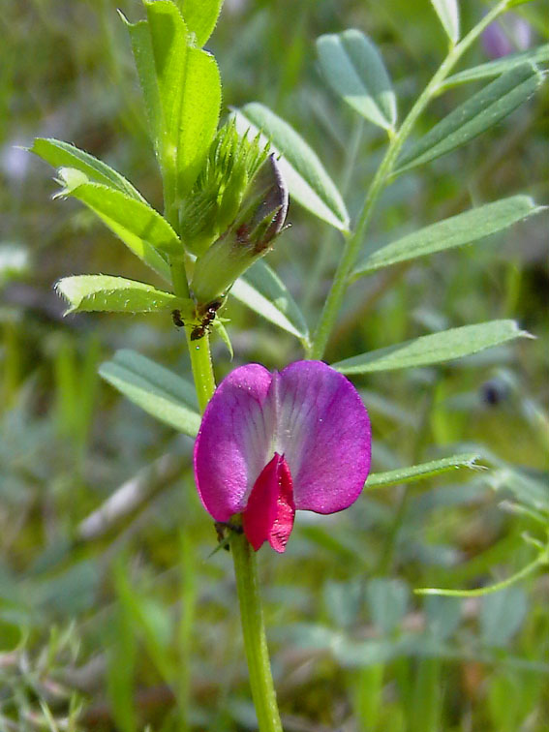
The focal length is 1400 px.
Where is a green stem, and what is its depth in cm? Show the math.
Position in the image: (254, 634)
Endpoints: (236, 532), (269, 731)
Span in pixels = sqrt((269 - 236)**2 + (731 - 532)**2) = 202 px
True span ~ 2.1 cm
Depth = focal length * true span / span in pixels = 1400 * 2.1 / 202 = 14.6 cm
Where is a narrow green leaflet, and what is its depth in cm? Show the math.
Position in the image: (435, 348)
Endpoints: (336, 369), (524, 330)
Span in pixels = sqrt((524 - 336)**2 + (369 - 330)**2) = 192 px
True span ~ 2.2 cm
Depth = focal length * true span / span in pixels = 1400 * 2.2 / 192 = 16.0 cm
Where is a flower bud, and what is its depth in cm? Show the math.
Position in the image: (243, 234)
Endpoints: (198, 302), (280, 172)
Span in pixels = sqrt((280 - 198)**2 + (302 - 172)**2) = 154 px
True span ~ 1.5 cm
Depth = focal length * true span / span in pixels = 1400 * 1.5 / 154 = 13.6 cm
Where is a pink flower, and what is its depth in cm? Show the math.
Position in the image: (282, 448)
Endpoints: (208, 510), (353, 386)
Span in pixels = sqrt((353 - 208)**2 + (510 - 386)**2) = 191 px
True span ~ 1.9 cm
Depth = focal length * true span / span in pixels = 1400 * 1.9 / 191 = 13.9 cm
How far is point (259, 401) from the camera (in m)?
0.14
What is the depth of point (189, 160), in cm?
14.1
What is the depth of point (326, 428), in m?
0.14
